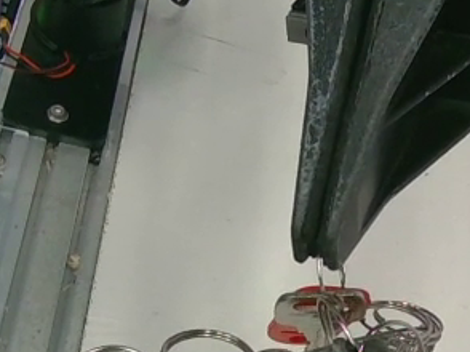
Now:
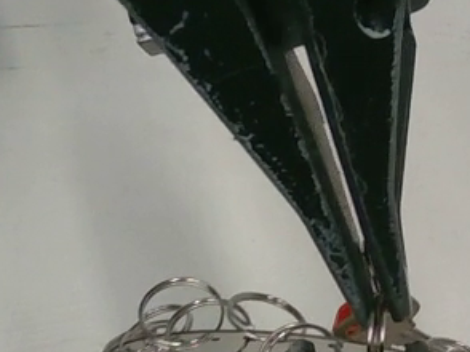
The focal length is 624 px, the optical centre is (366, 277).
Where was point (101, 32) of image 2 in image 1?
[276, 68]
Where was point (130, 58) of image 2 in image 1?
[292, 97]
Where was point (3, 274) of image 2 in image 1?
[126, 238]
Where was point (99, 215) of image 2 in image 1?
[221, 218]
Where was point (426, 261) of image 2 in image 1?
out of view
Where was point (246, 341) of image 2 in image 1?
moved
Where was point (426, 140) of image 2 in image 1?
out of view
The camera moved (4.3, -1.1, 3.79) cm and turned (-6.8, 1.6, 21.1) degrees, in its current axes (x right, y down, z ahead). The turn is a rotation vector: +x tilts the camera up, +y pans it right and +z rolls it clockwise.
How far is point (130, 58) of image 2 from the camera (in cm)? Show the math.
In image 1: (292, 97)
Lens distortion: small
Without the rotation = (292, 97) rotated by (6.8, -1.6, -21.1) degrees = (195, 59)
Disparity in x = 195 - 130 = 65 px
Pixels from centre = 195 - 366 = -171 px
Depth = (focal length · move right - pixels from centre · move ahead) / disparity = (624 · 4.3 - (-171) · 3.79) / 65 = (2683.2 - (-648.09)) / 65 = 3331.29 / 65 = 51.3 cm
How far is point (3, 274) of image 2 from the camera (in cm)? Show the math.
In image 1: (126, 238)
Lens distortion: small
Without the rotation = (126, 238) rotated by (6.8, -1.6, -21.1) degrees = (93, 258)
Disparity in x = 93 - 3 = 90 px
Pixels from centre = 93 - 366 = -273 px
Depth = (focal length · move right - pixels from centre · move ahead) / disparity = (624 · 4.3 - (-273) · 3.79) / 90 = (2683.2 - (-1034.67)) / 90 = 3717.87 / 90 = 41.3 cm
